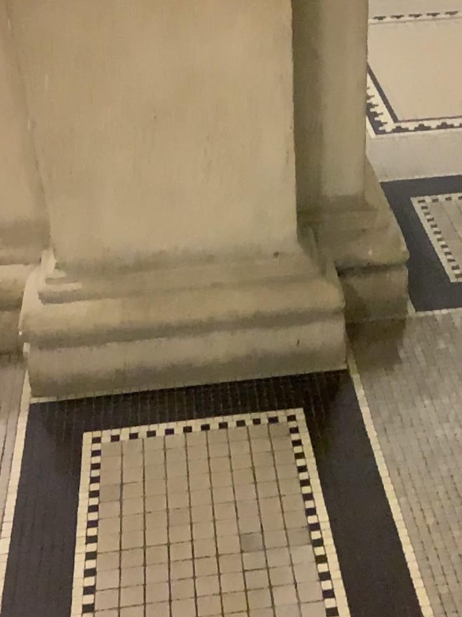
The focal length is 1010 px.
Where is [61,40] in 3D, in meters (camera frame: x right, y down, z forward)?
(-0.32, -0.51, 1.96)

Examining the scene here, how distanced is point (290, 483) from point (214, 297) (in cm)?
46

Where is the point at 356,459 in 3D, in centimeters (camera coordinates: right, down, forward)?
(26, 31, 207)

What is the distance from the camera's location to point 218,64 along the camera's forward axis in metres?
2.00

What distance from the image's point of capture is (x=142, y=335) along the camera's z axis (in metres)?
2.25

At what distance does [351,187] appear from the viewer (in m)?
2.37

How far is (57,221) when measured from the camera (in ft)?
7.14

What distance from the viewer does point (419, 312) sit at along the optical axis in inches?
98.1

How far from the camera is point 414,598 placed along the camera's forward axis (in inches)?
69.0

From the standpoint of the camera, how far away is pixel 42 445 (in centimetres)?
218

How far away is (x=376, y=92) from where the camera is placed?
3651mm

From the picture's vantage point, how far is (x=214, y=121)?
2072mm

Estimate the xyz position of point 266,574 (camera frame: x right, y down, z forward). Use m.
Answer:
(0.07, 0.48, 1.84)
